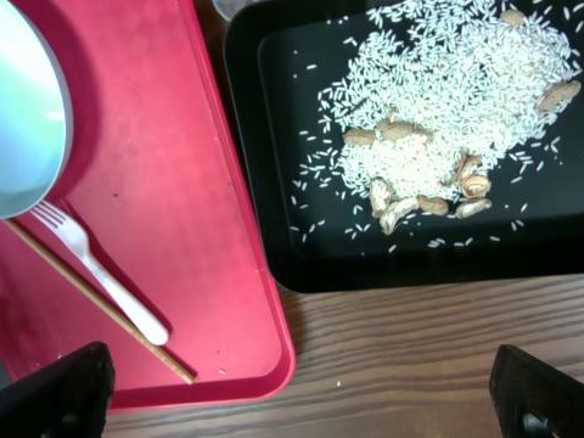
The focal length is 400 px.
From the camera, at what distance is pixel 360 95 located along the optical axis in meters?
0.263

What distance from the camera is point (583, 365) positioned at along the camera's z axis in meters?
0.289

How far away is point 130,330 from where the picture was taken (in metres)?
0.361

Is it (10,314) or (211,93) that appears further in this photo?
(10,314)

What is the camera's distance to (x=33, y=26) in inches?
11.17

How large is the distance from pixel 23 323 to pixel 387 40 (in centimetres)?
41.4

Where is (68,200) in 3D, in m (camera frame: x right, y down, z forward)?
(-0.188, -0.016, 0.336)

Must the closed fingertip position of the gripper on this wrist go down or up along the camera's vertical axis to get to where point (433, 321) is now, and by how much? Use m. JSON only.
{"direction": "down", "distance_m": 0.045}

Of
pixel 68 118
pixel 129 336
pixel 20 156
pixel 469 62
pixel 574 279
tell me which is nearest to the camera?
pixel 469 62

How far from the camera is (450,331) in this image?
0.303 meters

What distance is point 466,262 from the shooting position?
0.276 meters

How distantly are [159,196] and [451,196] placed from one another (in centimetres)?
22.1

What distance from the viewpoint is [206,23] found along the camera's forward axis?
0.883 feet

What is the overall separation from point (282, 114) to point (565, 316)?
0.252 m

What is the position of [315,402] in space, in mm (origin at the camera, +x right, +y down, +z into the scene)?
(21, 162, 349)

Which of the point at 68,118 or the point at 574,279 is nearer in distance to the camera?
the point at 574,279

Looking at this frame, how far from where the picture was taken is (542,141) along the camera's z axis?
0.249 metres

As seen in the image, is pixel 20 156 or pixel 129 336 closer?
pixel 20 156

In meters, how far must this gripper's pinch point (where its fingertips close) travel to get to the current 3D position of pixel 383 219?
0.202

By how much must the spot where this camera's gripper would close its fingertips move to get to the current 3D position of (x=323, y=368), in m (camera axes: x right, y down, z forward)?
(0.025, 0.093, 0.241)

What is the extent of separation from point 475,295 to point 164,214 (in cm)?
24.9

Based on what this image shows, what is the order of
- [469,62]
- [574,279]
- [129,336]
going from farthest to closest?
[129,336] → [574,279] → [469,62]

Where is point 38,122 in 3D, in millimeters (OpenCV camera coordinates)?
(-199, -76, 313)

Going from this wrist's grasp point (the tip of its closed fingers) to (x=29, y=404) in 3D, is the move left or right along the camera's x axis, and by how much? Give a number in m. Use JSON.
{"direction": "left", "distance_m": 0.047}

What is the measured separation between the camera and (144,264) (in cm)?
34.1

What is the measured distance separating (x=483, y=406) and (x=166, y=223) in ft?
0.984

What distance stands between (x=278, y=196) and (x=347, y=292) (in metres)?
0.094
